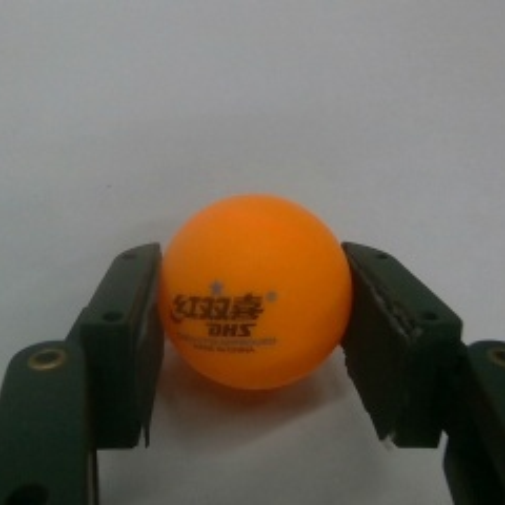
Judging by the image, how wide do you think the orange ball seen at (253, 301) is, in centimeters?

3.2 centimeters

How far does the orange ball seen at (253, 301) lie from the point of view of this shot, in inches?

2.7 inches

